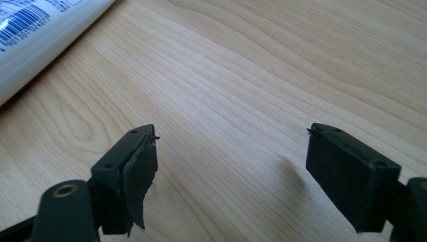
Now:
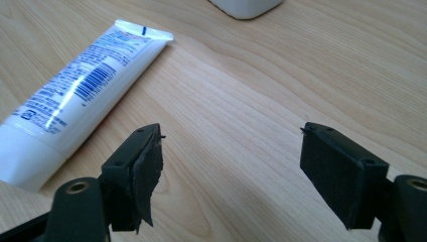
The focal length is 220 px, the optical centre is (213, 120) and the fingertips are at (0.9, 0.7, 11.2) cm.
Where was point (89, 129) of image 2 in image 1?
[15, 82]
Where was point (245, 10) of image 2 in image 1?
out of view
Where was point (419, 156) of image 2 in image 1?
[394, 108]
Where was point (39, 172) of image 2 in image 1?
out of view
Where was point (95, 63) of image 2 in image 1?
[22, 4]
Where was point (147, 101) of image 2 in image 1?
[93, 56]
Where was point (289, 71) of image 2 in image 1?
[256, 23]
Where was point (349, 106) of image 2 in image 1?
[320, 58]
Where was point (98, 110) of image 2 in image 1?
[26, 59]
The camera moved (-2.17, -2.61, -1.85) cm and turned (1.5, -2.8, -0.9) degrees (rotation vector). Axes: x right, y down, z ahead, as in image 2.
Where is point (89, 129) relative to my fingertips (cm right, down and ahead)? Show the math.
Match in image 1: (15, 82)
Lens distortion: small
Corrected for the turn = (15, 82) rotated by (-1.5, 2.8, 0.9) degrees = (35, 86)
Disparity in x = 35 - 89 = -54 px
Pixels from centre = 35 - 213 = -178 px
Depth = (focal length * move right - pixels from centre * move ahead) / disparity = (220 * (-2.17) - (-178) * (-1.85)) / (-54) = (-477.4 - 329.3) / (-54) = -806.7 / (-54) = 14.9 cm
Right of the camera = (x - centre x) * depth / focal length = (89 - 213) * 14.9 / 220 = -8.4 cm
Down from the camera = (y - centre y) * depth / focal length = (129 - 120) * 14.9 / 220 = 0.6 cm
From the fingertips = (right, down, depth) - fingertips = (-8.4, 0.6, 14.9) - (0.9, 0.7, 11.2) = (-9.3, -0.1, 3.7) cm
Between the fingers? no
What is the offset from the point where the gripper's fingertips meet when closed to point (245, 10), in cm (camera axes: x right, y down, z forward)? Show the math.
Match in image 1: out of view, so can't triangulate
Estimated depth ~ 19.9 cm
Right of the camera ~ 2.9 cm
Down from the camera ~ -10.1 cm
From the fingertips = (right, down, depth) - fingertips = (2.9, -10.1, 19.9) - (0.9, 0.7, 11.2) = (2.0, -10.8, 8.7) cm
Between the fingers? no
